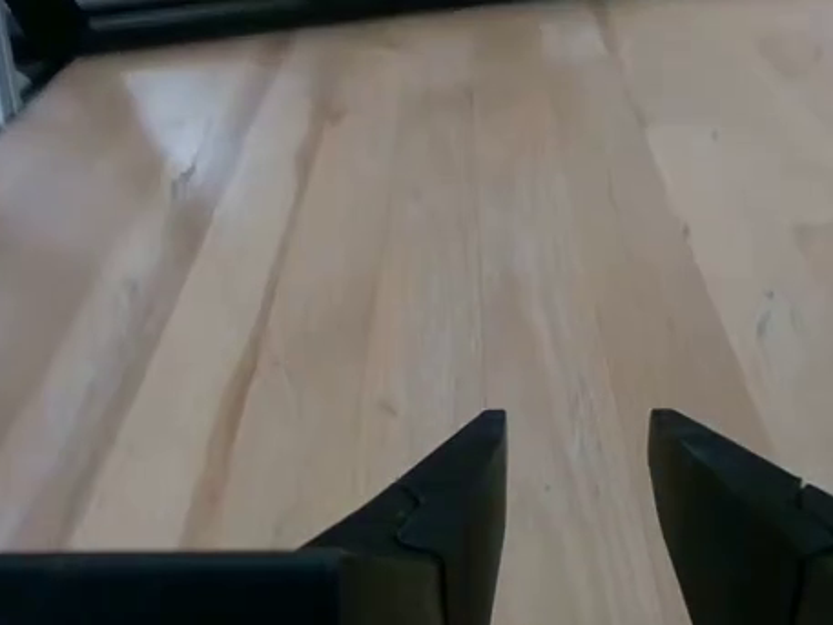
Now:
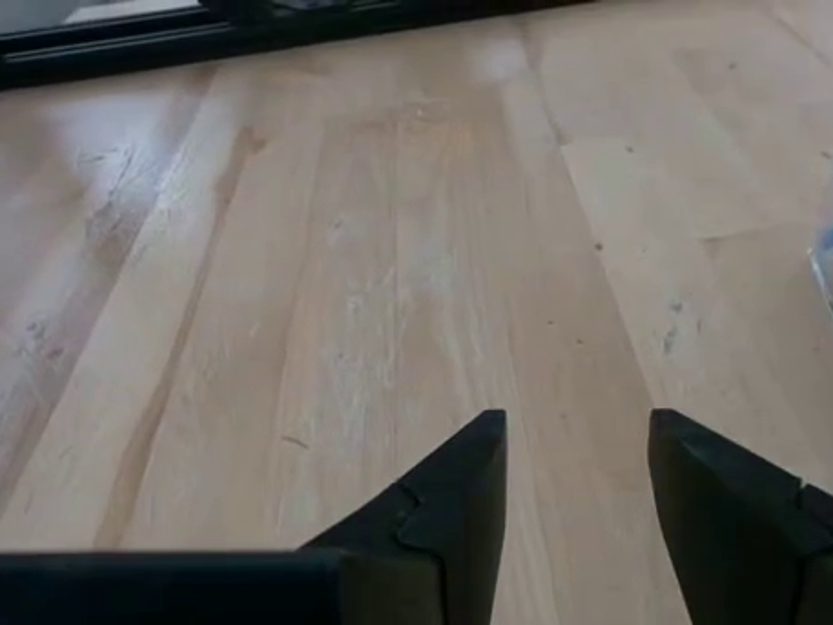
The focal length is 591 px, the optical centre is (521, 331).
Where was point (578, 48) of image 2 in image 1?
[656, 30]
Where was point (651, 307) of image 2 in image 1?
[743, 293]
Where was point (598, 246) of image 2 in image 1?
[686, 231]
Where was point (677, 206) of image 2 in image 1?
[766, 193]
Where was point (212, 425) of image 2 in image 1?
[303, 388]
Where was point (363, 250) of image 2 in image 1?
[446, 224]
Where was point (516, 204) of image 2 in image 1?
[599, 185]
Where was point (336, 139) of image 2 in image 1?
[413, 113]
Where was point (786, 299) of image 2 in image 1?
out of view
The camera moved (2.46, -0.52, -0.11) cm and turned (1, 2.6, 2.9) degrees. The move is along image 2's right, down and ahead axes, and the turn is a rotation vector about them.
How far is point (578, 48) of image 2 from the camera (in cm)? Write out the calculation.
Match in image 1: (656, 30)
Lens distortion: small
Corrected for the turn = (656, 30) rotated by (-1, -2.6, -2.9) degrees = (612, 40)
Disparity in x = 612 - 578 = 34 px
Pixels from centre = 612 - 521 = 91 px
Depth = (focal length * move right - pixels from centre * move ahead) / disparity = (591 * 2.46 - 91 * (-0.11)) / 34 = (1453.86 - (-10.01)) / 34 = 1463.87 / 34 = 43.1 cm
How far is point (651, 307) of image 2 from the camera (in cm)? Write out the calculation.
Match in image 1: (743, 293)
Lens distortion: small
Corrected for the turn = (743, 293) rotated by (-1, -2.6, -2.9) degrees = (711, 294)
Disparity in x = 711 - 651 = 60 px
Pixels from centre = 711 - 521 = 190 px
Depth = (focal length * move right - pixels from centre * move ahead) / disparity = (591 * 2.46 - 190 * (-0.11)) / 60 = (1453.86 - (-20.9)) / 60 = 1474.76 / 60 = 24.6 cm
